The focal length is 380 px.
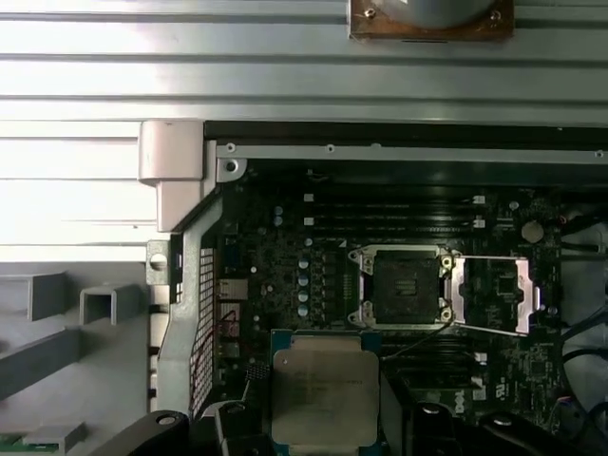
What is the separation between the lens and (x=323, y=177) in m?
0.323

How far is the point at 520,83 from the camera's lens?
1.200ft

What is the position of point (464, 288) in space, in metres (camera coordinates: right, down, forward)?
(0.144, 0.050, 0.333)

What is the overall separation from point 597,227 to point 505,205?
101 mm

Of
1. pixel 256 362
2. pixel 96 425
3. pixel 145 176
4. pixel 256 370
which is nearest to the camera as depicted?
pixel 256 370

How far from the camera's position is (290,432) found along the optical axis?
0.149m

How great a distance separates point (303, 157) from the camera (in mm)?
189

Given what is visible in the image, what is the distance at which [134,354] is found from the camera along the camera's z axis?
348 mm

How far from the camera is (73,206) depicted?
1.171ft

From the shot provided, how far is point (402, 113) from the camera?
36.4 cm

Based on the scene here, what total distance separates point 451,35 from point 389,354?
305 mm

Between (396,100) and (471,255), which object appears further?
(396,100)

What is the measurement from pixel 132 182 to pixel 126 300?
0.111 metres

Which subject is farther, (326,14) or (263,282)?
(326,14)

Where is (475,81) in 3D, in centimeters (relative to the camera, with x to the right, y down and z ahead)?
(16.9, -14.7, 36.6)

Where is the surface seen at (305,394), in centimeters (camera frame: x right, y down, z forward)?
(0.1, 6.5, 15.0)

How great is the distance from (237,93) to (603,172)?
29.4 cm

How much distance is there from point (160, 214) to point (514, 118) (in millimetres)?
345

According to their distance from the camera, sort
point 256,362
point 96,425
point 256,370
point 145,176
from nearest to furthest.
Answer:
point 256,370
point 145,176
point 256,362
point 96,425

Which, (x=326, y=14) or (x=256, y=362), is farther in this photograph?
(x=326, y=14)

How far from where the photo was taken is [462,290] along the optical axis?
12.99 inches

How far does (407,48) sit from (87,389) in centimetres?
44.3

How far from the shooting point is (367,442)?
0.490ft
